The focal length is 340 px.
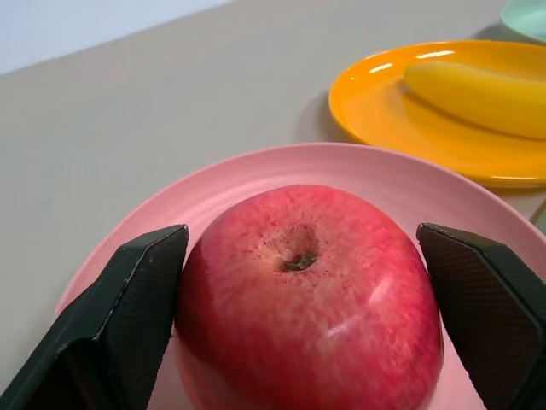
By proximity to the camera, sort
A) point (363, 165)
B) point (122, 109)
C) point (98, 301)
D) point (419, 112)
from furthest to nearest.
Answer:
point (122, 109)
point (419, 112)
point (363, 165)
point (98, 301)

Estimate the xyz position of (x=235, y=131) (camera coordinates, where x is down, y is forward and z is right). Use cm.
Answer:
(-6.0, 26.3, -3.0)

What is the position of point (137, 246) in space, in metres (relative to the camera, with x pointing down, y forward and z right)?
(0.009, 0.077, -0.031)

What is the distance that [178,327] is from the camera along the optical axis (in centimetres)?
8.4

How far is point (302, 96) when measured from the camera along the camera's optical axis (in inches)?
11.54

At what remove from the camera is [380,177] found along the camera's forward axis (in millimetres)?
188

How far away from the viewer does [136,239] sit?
8.4cm

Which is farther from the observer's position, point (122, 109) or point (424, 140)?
point (122, 109)

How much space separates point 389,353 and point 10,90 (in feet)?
1.692

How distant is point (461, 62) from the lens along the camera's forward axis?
0.960 ft

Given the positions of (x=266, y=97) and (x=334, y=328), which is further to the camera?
(x=266, y=97)

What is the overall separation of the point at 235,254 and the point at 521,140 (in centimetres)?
22.5

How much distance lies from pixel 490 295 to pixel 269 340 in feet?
0.151

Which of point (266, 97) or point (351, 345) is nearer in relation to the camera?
point (351, 345)

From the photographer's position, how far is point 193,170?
22.7 centimetres

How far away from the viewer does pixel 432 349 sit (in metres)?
0.073

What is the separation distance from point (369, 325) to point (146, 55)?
48.6cm

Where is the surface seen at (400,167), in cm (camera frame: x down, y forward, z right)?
(-2.2, 18.3, 7.0)

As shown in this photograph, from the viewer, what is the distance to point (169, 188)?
0.191 meters

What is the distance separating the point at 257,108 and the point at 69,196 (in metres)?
0.159

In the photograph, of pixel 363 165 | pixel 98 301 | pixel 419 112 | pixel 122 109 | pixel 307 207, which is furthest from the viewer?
pixel 122 109

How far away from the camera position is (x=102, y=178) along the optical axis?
23.5cm
